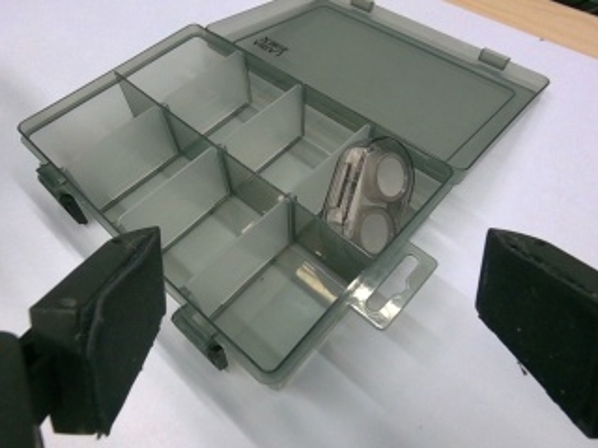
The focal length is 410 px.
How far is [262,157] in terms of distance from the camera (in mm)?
244

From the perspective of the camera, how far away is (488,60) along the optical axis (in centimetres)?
29.2

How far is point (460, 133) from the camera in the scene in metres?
0.260

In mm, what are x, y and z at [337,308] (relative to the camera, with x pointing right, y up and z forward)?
(15, -34, 162)

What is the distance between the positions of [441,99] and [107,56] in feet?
0.841

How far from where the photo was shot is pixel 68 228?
229 mm

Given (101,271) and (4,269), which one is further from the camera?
(4,269)

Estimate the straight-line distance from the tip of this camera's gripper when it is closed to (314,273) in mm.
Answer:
100

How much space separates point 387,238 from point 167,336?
0.378 ft

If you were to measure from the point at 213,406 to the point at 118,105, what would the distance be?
0.625ft

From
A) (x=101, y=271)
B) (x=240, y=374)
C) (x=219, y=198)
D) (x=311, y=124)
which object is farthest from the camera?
(x=311, y=124)

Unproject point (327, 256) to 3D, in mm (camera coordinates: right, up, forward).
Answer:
(14, -16, 204)

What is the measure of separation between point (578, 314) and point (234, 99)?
0.237 meters

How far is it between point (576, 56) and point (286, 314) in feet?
0.947

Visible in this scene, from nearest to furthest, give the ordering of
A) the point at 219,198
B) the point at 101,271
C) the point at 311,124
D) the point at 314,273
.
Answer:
the point at 101,271 → the point at 314,273 → the point at 219,198 → the point at 311,124

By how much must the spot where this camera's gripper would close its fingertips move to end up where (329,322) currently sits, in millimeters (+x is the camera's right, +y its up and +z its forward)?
(7, -32, 46)

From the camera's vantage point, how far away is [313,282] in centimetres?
20.8

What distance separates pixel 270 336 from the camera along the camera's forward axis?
0.193 meters

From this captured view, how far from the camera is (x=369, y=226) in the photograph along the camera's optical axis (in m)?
0.192

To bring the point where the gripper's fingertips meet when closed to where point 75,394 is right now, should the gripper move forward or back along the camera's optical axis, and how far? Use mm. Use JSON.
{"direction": "back", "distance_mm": 56}

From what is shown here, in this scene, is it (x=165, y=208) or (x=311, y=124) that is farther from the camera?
(x=311, y=124)

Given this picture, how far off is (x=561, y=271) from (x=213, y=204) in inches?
7.26

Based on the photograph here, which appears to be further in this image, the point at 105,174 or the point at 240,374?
the point at 105,174

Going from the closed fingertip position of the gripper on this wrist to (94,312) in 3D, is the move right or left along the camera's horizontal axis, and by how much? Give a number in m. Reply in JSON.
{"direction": "left", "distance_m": 0.033}

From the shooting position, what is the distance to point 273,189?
7.63 inches

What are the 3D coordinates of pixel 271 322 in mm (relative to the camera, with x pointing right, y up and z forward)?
(-13, -48, 197)

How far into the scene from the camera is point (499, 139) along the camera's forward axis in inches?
10.29
